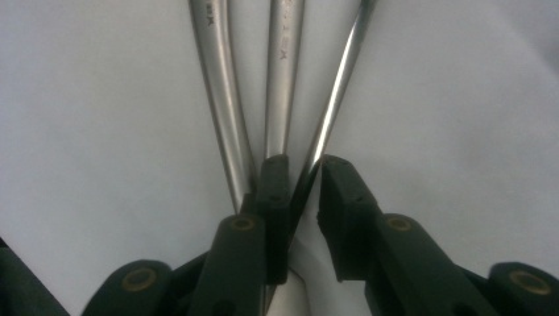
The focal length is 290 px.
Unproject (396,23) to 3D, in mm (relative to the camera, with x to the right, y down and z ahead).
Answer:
(46, -53, 111)

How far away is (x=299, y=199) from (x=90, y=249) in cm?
9.4

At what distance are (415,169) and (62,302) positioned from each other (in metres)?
0.161

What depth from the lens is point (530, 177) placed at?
11.2cm

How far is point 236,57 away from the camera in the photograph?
0.378ft

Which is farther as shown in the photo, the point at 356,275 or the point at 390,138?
the point at 390,138

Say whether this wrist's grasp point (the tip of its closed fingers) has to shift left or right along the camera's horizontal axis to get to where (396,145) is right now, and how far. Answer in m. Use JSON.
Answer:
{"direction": "right", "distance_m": 0.038}

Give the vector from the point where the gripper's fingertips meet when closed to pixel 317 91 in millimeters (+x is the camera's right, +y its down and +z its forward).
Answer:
(6, -33, 2)

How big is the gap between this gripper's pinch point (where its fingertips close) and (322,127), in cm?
2.1

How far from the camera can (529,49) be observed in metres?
0.109

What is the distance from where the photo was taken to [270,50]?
0.113 metres

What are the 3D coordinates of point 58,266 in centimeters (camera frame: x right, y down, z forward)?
(-9.6, 4.7, 12.3)

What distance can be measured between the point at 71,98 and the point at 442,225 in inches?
6.35

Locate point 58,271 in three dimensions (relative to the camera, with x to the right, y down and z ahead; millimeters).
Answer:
(-96, 50, 123)

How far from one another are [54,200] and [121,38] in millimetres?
75

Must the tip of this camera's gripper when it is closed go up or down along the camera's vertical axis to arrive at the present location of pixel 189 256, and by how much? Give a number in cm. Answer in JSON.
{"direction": "down", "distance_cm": 3.5}

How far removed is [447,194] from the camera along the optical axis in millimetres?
114

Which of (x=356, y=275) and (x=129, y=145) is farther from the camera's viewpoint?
(x=129, y=145)

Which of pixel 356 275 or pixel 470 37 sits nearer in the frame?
pixel 356 275

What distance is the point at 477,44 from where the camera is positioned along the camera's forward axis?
11.0 cm

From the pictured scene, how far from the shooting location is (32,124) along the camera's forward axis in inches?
4.73

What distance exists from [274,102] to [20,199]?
0.384ft

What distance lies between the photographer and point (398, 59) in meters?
0.112

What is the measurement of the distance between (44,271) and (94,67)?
0.298 ft

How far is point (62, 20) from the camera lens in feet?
0.384
